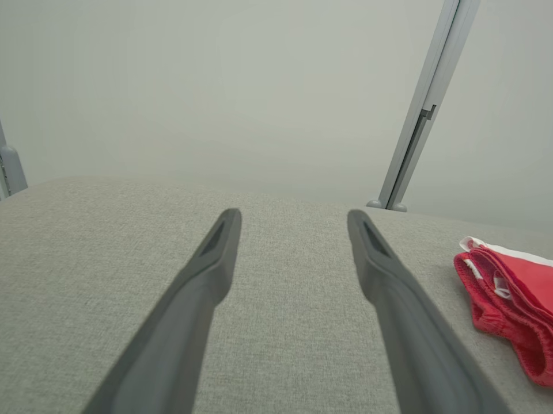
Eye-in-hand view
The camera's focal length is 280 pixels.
What's the camera's distance to the spot at x=269, y=77 in centimeters?
62 centimetres or so.
Distance, the spot at x=371, y=117 to the spot at x=162, y=75 in centimeters?
Best guess: 49 centimetres.
How far off is the spot at x=162, y=75 from whoever took this picture in centimeters?
Estimated at 64 centimetres.
Depth to the spot at x=503, y=125, please. (in centimeters)
I'd estimate 61 centimetres.
what is distance of the spot at x=365, y=318 to the camera
(in centimeters)
24 centimetres or so.
The spot at x=158, y=16 closer than 30 centimetres to the lens?
No.
The spot at x=136, y=234 vs the spot at x=371, y=117: is the first one farther from the camera?
No.
